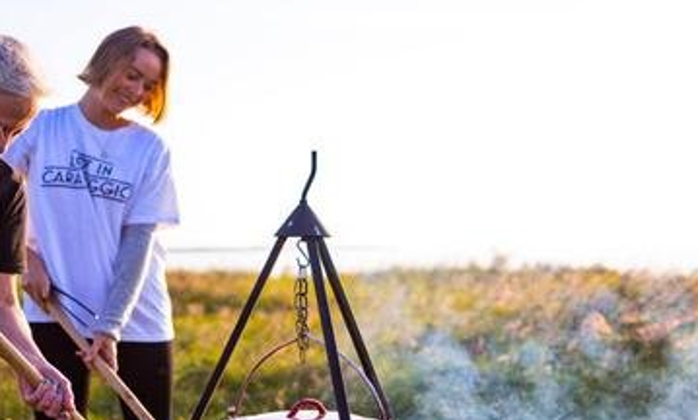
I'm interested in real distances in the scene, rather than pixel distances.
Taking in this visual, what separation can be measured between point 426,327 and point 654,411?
93.2 inches

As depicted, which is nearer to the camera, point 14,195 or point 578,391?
point 14,195

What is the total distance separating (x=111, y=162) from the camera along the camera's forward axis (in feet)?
13.8

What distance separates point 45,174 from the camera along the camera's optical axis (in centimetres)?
420

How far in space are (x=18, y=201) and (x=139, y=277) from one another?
1049 mm

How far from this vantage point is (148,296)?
4.30m

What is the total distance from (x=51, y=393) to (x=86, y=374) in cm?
98

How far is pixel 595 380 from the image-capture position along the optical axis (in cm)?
792

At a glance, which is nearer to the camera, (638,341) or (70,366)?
(70,366)

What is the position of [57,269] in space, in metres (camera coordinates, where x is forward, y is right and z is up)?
(4.21, -1.03, -0.21)

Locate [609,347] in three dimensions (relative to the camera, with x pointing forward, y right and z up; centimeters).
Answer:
(835, 180, -95)

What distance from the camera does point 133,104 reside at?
13.7 feet

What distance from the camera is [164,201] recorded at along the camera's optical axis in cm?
428

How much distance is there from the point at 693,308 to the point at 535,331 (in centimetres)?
120

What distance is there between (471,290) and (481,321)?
1.77 metres

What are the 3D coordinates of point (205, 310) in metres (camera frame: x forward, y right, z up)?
(13.45, -1.62, -1.13)

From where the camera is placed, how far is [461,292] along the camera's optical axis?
36.3 feet

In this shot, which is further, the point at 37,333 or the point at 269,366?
the point at 269,366

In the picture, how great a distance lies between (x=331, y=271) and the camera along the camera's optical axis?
12.4ft

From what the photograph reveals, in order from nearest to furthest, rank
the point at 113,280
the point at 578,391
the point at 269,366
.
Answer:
the point at 113,280 → the point at 578,391 → the point at 269,366

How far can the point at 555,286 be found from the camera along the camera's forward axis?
10.6 meters

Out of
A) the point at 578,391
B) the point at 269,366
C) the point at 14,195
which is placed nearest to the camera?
the point at 14,195

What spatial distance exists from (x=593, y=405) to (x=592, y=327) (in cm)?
101
